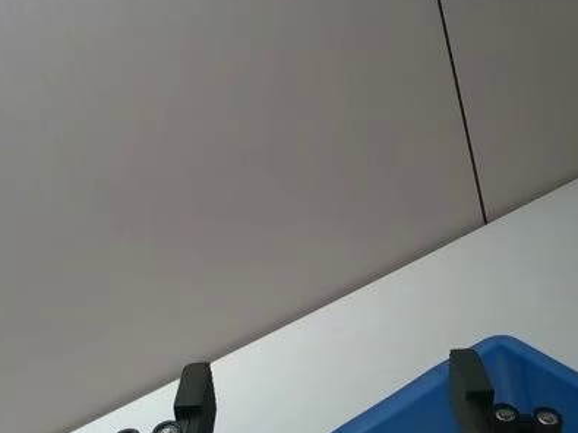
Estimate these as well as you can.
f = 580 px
[INFO] depth to point (340, 152) (cm): 60.0
[INFO] point (327, 185) distance from viewpoint (cm): 60.3
[INFO] point (515, 160) observed depth (cm): 69.2
